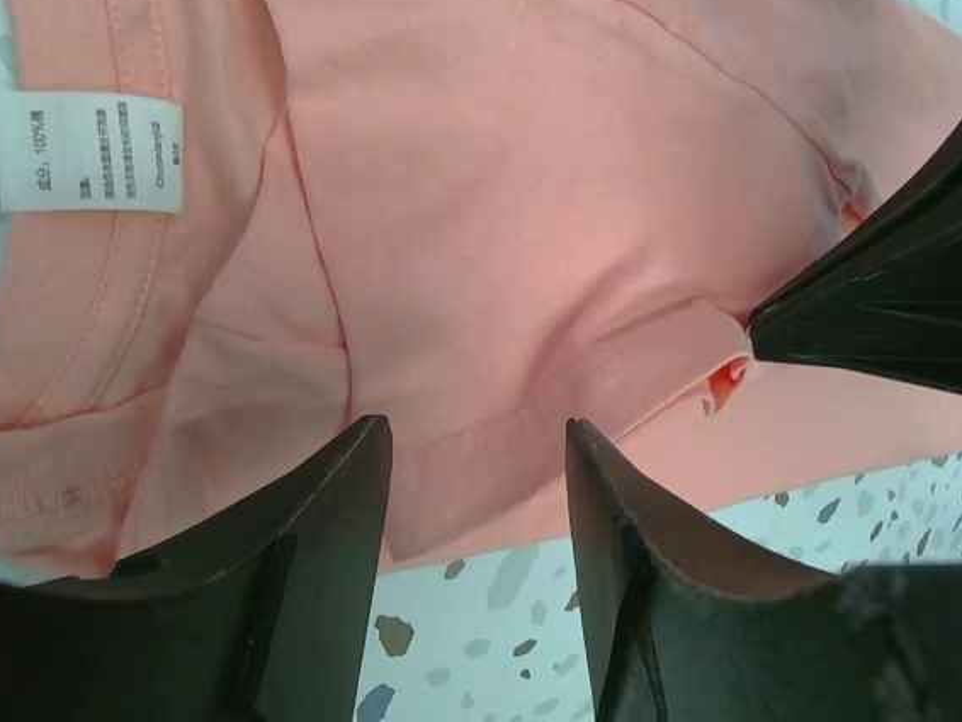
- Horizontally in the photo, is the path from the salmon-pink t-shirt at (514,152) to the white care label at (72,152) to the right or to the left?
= left
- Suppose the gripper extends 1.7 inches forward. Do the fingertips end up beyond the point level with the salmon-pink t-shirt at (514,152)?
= no
